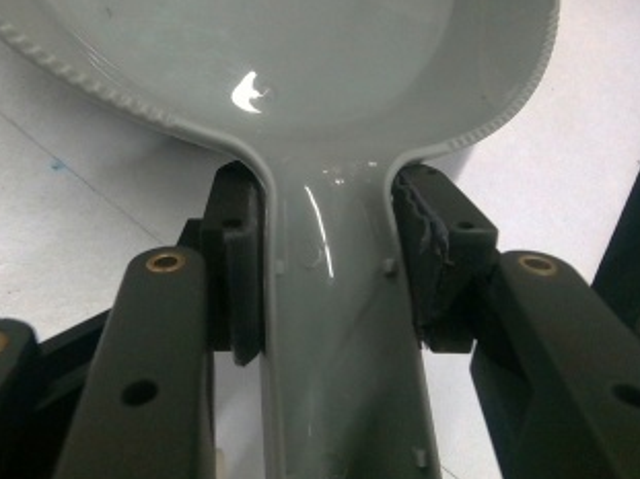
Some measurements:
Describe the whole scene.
Two black gripper fingers sit on either side of the narrow part of a shiny grey object. The object widens into a rounded, shallow shape with a ridged rim at the top of the view. Beneath it is a pale surface with a thin line and a small blue mark on it.

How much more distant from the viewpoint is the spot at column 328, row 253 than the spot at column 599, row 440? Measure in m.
0.042 m

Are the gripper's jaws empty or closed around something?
Closed around something

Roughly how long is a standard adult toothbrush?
About 19 centimetres

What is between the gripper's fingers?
A glossy grey handle

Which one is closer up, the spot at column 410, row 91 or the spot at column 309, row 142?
The spot at column 309, row 142

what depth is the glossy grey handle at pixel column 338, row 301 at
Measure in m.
0.089 m

